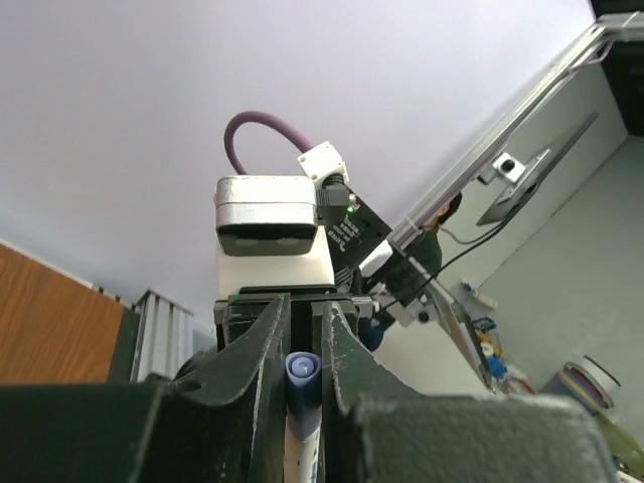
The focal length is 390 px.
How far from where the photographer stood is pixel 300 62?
578mm

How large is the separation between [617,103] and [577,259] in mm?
939

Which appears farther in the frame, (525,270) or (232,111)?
(525,270)

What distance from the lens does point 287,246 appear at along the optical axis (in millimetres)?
181

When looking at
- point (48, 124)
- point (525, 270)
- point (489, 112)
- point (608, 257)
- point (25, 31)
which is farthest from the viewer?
point (525, 270)

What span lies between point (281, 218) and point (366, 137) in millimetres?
533

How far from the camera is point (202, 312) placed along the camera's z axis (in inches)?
30.28

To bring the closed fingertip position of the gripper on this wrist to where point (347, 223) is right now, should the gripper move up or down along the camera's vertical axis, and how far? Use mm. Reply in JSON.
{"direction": "up", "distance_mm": 38}

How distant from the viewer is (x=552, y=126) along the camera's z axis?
224.0 centimetres

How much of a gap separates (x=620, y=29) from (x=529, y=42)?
134 millimetres

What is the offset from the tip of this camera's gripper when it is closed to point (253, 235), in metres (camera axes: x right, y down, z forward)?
(-0.024, -0.028, 0.019)

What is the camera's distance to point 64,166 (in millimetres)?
570

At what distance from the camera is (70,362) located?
0.473 metres

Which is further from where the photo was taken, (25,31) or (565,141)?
(565,141)

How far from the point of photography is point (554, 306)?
2.331 m

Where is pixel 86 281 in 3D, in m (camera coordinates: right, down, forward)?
(-0.401, 0.060, 0.643)

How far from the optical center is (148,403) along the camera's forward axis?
0.128 ft

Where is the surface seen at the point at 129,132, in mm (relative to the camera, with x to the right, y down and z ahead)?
(-292, -165, 571)

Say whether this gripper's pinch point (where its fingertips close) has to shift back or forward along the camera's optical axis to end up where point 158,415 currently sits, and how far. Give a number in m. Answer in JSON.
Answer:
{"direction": "back", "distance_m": 0.108}

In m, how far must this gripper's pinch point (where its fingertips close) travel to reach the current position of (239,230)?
0.043

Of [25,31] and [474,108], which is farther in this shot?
[474,108]

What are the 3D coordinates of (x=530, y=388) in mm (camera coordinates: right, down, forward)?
(1148, 818, 2204)

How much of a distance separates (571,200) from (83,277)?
2791mm

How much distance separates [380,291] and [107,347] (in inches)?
20.68

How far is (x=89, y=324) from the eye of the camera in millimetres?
545

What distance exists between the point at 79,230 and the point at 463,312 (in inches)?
24.91

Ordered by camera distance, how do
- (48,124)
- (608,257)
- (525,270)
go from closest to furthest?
(48,124) → (608,257) → (525,270)
